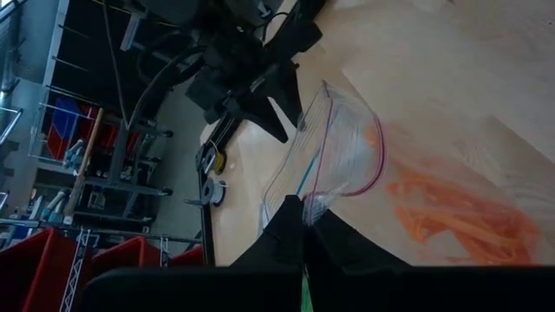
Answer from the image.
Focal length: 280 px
[INFO] extra depth of the point at (173, 191) over the point at (237, 142): 2594 mm
[INFO] measured distance the point at (237, 142) to the point at (72, 171): 3822 mm
[INFO] farther from viewpoint the point at (225, 124) vs the point at (97, 150): the point at (97, 150)
[INFO] estimated depth of the point at (529, 64): 256 mm
[INFO] farther target (the point at (72, 171), the point at (388, 197)): the point at (72, 171)
